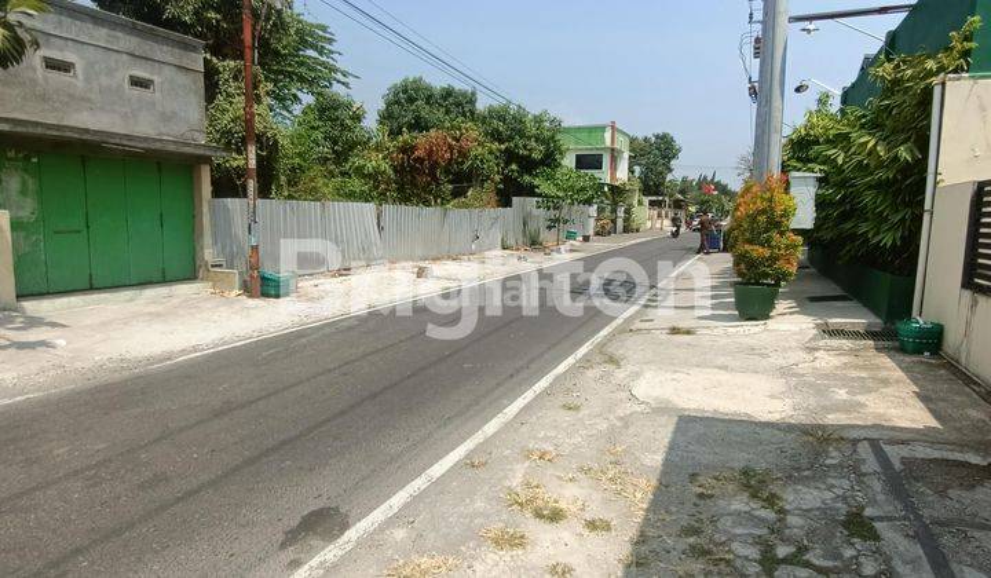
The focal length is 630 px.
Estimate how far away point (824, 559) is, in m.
3.484
